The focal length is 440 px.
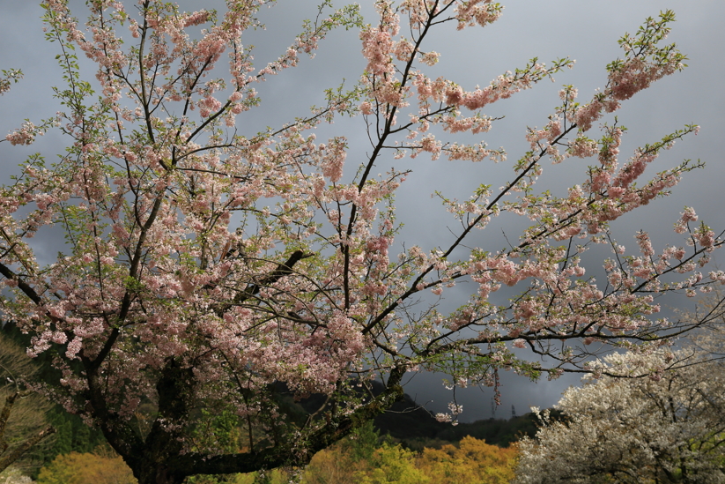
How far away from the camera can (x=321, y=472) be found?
18096 mm

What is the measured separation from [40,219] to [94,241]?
105 centimetres

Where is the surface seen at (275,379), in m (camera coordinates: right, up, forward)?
(-1.04, -1.63, 5.36)

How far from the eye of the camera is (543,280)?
4.60 meters

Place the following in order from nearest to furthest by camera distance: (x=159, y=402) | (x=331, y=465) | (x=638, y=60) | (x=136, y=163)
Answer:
(x=638, y=60) → (x=136, y=163) → (x=159, y=402) → (x=331, y=465)

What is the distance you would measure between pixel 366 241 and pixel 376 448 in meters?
22.6

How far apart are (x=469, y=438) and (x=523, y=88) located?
27649 mm

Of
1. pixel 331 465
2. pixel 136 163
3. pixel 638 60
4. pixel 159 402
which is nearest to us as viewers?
pixel 638 60

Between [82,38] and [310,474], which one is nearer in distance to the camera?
[82,38]

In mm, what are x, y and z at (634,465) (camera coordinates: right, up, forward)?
(7474, -6094, 12115)

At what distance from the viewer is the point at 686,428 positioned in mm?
11202

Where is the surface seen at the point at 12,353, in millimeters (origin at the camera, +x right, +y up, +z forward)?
(-16753, -5287, 21801)

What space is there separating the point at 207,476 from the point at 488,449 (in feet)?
56.7

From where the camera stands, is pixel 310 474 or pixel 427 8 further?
pixel 310 474

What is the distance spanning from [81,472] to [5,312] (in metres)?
26.5

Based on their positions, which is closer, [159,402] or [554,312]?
[554,312]

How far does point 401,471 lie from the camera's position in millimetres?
18532

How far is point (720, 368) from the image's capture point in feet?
37.9

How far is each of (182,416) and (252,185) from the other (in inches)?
135

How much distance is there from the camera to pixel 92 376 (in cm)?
578

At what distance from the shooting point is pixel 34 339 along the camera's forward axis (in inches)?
186

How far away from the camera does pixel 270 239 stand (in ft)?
20.1

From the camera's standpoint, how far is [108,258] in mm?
5128
